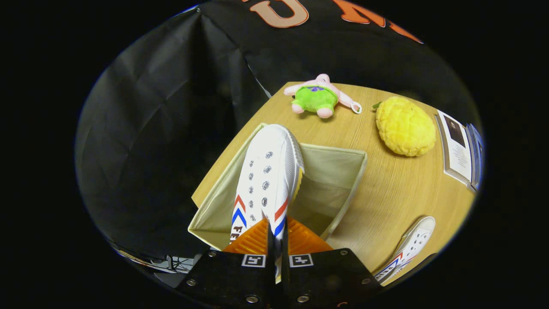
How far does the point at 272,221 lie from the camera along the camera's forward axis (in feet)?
0.383

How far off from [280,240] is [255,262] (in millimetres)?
48

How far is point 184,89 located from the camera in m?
0.560

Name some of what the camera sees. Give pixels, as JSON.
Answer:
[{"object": "white canvas lace-up sneaker", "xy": [266, 171]}, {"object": "open beige fabric storage box", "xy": [343, 180]}]

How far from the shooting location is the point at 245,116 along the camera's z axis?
37.13 inches

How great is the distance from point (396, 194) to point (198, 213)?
0.426m

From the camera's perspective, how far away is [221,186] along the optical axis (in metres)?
0.247

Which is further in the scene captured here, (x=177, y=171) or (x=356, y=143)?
(x=177, y=171)

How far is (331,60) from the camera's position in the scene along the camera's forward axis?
478 millimetres

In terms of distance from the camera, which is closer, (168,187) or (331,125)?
(331,125)

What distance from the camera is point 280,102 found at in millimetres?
587

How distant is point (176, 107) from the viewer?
56.9cm

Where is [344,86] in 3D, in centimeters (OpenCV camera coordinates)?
(30.3, -38.9, 51.2)

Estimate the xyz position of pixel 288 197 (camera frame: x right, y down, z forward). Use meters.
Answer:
(0.009, 0.039, 0.124)

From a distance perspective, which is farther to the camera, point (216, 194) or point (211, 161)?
point (211, 161)

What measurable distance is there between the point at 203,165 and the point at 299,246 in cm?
87.8

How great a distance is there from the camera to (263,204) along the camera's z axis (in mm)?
132

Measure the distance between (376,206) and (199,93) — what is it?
974 mm
